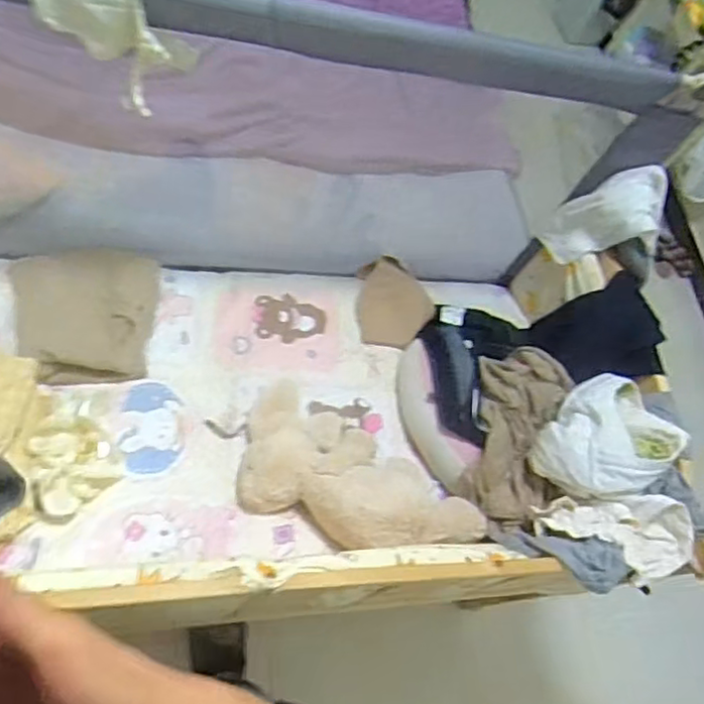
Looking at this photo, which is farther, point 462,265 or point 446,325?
point 462,265

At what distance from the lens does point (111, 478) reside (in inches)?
37.86

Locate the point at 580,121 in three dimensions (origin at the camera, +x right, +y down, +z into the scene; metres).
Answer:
(0.766, -0.772, 2.207)

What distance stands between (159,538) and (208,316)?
0.372m

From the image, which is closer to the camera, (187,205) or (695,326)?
(187,205)

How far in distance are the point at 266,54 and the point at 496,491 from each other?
1.009 meters

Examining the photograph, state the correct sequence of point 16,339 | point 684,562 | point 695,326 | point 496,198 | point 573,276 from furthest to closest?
point 695,326
point 496,198
point 573,276
point 16,339
point 684,562

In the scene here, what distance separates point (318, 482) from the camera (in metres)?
0.947

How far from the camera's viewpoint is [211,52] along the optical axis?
52.20 inches

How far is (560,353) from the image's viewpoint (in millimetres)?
1114

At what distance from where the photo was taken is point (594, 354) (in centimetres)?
108.0

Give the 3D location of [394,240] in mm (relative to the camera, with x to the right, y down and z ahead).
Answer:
(94, -244, 1440)

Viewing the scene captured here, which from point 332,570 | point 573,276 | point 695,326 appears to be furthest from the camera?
point 695,326

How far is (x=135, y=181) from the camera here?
1.069 meters

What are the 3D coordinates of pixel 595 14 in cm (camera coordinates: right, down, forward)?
(91.2, -126.3, 246.6)

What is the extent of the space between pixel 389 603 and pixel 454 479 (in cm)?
21.1

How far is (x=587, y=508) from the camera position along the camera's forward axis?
974mm

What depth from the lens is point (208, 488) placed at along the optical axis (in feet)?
3.290

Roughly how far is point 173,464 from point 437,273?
28.72 inches

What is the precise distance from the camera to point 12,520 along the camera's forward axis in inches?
33.97

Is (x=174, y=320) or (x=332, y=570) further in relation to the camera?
(x=174, y=320)

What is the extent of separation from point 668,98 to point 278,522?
2.785 feet
